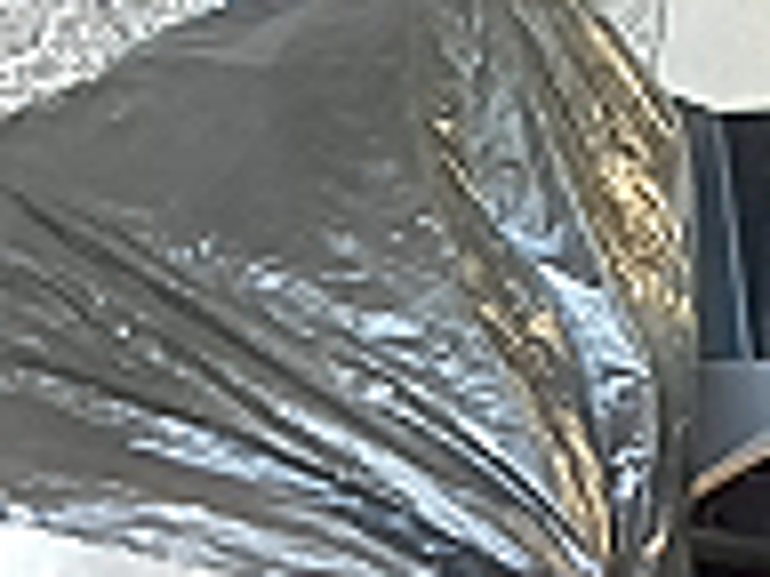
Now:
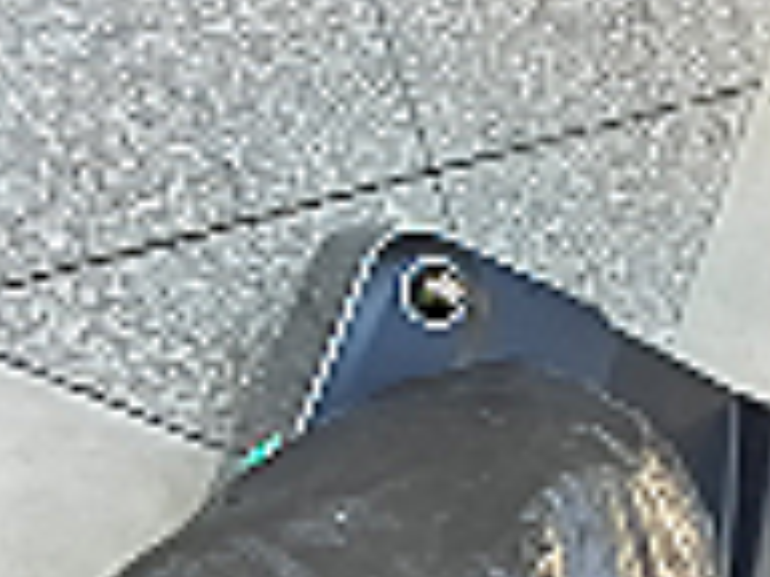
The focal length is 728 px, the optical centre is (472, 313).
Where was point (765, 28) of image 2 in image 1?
out of view
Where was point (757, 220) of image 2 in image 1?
out of view
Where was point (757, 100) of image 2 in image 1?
out of view
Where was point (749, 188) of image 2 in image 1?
out of view
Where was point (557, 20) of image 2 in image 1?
out of view
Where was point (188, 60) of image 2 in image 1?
out of view
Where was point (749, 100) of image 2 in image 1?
out of view
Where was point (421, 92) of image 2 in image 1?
out of view
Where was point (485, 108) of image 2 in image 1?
out of view
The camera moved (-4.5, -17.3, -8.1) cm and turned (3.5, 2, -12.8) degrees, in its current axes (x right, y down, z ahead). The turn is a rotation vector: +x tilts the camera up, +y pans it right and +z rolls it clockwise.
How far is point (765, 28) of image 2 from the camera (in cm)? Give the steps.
Same point in image 1: out of view, so can't triangulate
Estimated depth ≈ 112.3 cm
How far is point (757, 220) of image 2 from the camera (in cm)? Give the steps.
Same point in image 1: out of view, so can't triangulate
Estimated depth ≈ 108.7 cm
